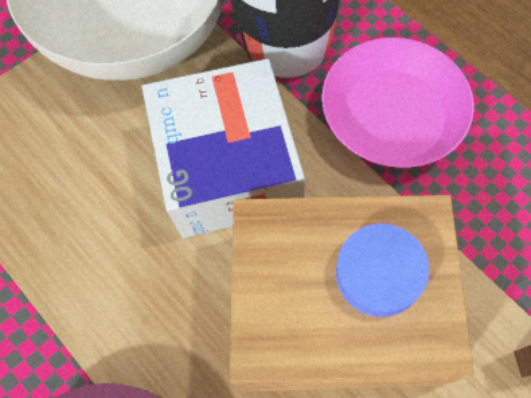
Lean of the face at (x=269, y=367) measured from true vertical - 90 deg
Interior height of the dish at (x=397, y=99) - 0.019 m
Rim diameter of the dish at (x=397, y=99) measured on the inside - 0.104 m
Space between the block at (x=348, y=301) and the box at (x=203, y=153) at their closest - 0.009 m
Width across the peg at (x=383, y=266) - 0.048 m
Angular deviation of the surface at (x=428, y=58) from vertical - 36 deg
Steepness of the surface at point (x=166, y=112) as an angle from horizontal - 0 deg
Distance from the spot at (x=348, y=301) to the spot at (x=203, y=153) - 0.129 m
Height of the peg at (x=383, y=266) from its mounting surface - 0.013 m
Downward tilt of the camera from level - 66 deg
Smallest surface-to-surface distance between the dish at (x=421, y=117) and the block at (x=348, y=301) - 0.038 m
